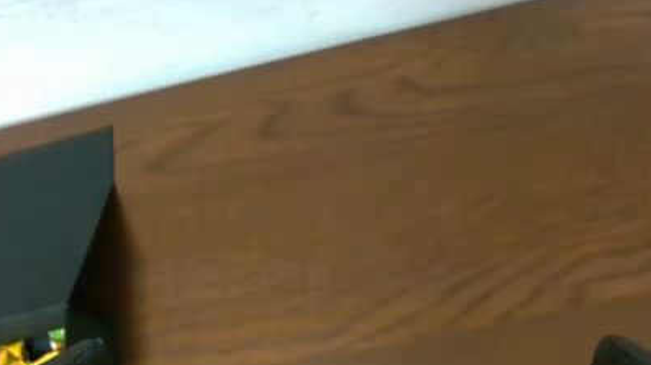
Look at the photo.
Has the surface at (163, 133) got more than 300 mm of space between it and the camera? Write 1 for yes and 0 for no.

1

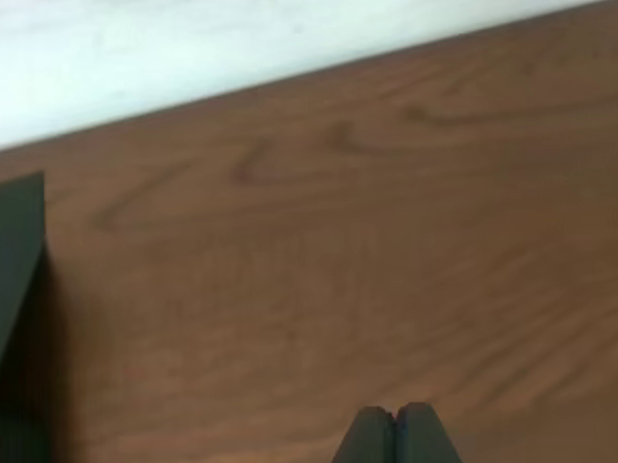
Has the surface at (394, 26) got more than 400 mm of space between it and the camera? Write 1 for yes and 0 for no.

1

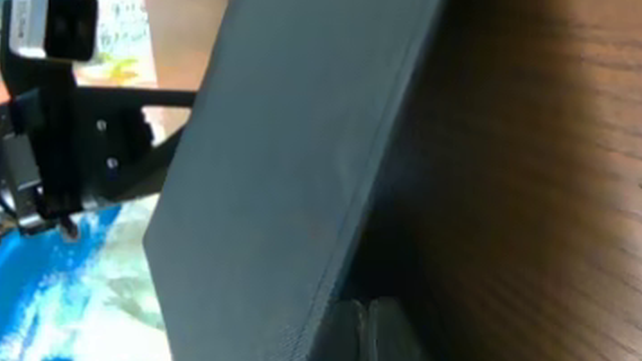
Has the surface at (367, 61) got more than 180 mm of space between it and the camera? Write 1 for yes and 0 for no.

0

